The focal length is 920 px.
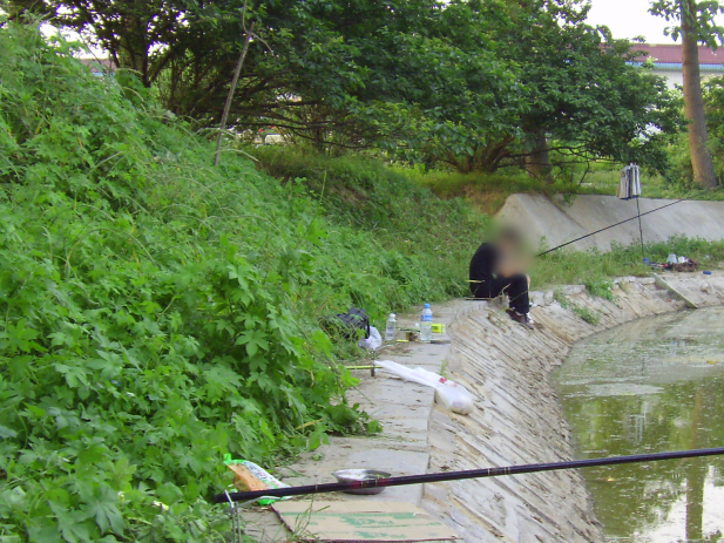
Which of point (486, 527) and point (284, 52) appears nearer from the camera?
point (486, 527)

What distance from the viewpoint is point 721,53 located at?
38.0 metres

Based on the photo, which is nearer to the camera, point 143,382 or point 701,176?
point 143,382

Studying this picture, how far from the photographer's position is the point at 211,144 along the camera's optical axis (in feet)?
31.9

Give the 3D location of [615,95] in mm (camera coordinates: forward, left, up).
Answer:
(17835, -5022, 3496)

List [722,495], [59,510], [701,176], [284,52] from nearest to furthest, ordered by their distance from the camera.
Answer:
[59,510]
[722,495]
[284,52]
[701,176]

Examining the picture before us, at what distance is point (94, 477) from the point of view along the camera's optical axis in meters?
2.96

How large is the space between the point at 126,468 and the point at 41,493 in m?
0.29

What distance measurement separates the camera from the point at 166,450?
3592mm

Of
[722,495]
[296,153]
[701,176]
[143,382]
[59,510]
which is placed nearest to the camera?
[59,510]

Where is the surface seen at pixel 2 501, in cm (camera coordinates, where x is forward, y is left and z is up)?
(275, 103, -66)

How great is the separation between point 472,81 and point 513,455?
8.14 metres

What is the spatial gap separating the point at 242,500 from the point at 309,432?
120cm

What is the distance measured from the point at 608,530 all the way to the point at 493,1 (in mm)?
10517

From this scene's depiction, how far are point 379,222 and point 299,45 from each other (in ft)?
11.4

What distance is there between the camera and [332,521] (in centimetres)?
350

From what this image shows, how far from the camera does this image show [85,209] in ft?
19.2

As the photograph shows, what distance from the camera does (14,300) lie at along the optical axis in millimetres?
3815

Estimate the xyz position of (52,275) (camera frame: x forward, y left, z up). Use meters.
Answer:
(3.98, 1.29, -0.02)

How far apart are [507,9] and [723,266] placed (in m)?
6.78

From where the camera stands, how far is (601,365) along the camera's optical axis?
10.5 m

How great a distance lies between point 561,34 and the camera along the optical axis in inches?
726

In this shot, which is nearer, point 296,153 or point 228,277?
point 228,277
